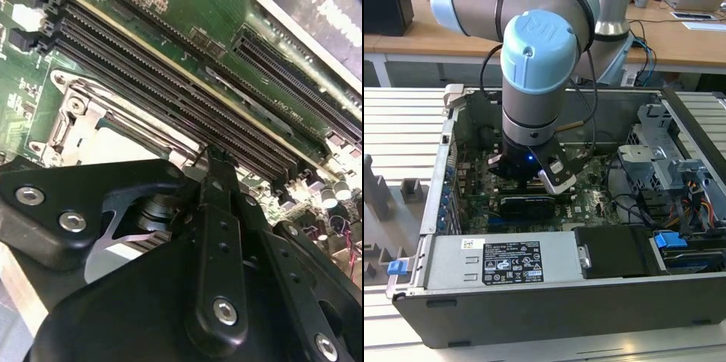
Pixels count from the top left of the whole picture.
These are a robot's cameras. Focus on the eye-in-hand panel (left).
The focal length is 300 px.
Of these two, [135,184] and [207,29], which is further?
[207,29]

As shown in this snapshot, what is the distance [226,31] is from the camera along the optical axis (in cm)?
12.2

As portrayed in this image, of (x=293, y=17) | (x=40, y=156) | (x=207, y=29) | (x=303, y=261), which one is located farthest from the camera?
(x=40, y=156)

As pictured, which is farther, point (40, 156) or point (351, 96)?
point (40, 156)

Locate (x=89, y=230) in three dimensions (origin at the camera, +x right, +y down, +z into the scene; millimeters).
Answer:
(-22, 12, 72)

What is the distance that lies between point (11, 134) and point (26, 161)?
0.020m

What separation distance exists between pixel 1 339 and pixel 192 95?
0.586 ft

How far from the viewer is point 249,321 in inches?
2.73

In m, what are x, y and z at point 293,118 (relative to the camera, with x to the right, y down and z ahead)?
(0.055, -0.031, 0.145)

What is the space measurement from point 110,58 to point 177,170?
0.205 feet

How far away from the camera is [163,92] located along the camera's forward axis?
144 mm

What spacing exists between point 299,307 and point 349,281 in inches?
1.49

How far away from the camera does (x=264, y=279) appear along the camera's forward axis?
8.4cm

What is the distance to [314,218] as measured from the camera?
0.616 feet

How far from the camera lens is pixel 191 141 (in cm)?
16.3

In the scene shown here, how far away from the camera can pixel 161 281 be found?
0.071 m

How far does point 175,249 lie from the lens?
0.269ft
